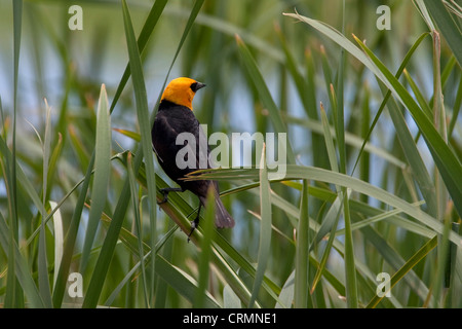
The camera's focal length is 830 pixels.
From this vantage point, how far off is the bird? A rough figure will do. Answer in a sentence.
Answer:
I'd say 1.25 m.
The surface at (258, 116) or the tall grass blade at (99, 175), which one's closer? Tell me briefly.
Answer:
The tall grass blade at (99, 175), it seems.
Need to know how much deeper the surface at (461, 149) is than the surface at (140, 100). A rough figure will do. Answer in a sentence.
Answer:
It's 0.68 m farther away.
How far into the scene is the surface at (16, 268), counting from the camera? A rough figure will do. Answer in a sentence.
Answer:
I'd say 1.00 m.
distance from the surface at (140, 100) to the tall grass blade at (99, 175)? A rough figure will do. Tell me briefly.
Answer:
Looks like 0.10 m.
Checking: how far is the bird at (169, 147) from the surface at (16, 268)? A rough figure will do. Answer in a sentence.
Answer:
It comes to 0.33 m.
